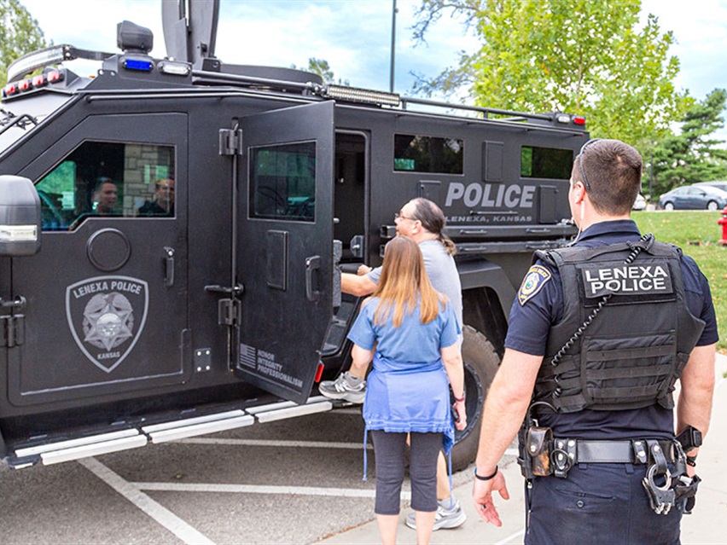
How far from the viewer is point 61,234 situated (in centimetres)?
385

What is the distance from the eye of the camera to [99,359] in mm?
4002

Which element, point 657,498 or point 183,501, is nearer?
point 657,498

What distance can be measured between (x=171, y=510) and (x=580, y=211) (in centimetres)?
315

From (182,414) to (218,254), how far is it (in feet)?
3.06

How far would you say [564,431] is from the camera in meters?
2.33

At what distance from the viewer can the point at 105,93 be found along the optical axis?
157 inches

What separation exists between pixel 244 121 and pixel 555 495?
2844 mm

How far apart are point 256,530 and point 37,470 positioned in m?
1.87

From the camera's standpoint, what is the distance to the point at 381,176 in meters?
4.83

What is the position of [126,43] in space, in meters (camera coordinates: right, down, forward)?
(-1.32, -1.28, 4.29)

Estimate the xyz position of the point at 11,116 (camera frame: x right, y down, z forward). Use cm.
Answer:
(-191, -85, 417)

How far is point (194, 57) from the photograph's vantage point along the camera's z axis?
5396mm

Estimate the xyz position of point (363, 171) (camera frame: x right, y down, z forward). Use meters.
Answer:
(0.00, -0.68, 5.13)

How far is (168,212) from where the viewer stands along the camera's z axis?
166 inches

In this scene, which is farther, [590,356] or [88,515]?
[88,515]

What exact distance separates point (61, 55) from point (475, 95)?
10.0 metres

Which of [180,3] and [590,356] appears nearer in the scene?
[590,356]

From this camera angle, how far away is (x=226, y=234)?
4416 millimetres

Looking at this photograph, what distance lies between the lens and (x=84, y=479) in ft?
16.3

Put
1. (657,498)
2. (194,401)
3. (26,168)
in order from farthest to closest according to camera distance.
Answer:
(194,401) > (26,168) > (657,498)

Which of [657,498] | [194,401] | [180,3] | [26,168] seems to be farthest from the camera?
[180,3]

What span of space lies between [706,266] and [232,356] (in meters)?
10.4
